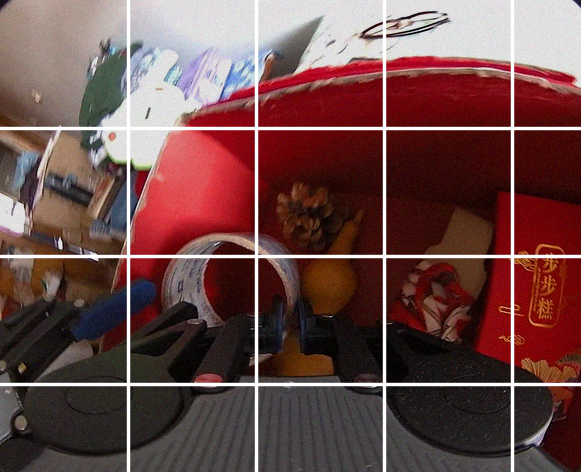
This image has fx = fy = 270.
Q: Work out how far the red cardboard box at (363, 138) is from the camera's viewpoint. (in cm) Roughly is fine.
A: 15 cm, roughly.
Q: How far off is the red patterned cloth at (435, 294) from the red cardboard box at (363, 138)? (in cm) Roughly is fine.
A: It's about 10 cm.
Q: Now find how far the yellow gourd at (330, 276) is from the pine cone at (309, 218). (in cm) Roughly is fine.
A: I'd say 5 cm.
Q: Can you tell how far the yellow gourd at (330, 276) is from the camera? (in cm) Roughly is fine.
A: About 18 cm.
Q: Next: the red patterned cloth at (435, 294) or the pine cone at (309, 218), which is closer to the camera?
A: The red patterned cloth sits closer.
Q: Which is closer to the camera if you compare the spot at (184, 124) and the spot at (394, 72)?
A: Closer: the spot at (394, 72)
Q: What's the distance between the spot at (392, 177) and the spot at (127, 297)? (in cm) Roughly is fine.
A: Straight line: 18 cm.
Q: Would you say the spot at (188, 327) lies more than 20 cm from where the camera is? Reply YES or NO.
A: NO.
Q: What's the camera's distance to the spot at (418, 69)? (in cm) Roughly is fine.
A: Approximately 9 cm.
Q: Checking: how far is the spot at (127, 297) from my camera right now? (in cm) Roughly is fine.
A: Estimated at 13 cm.
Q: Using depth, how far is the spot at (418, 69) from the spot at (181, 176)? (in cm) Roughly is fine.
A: Roughly 17 cm in a straight line.
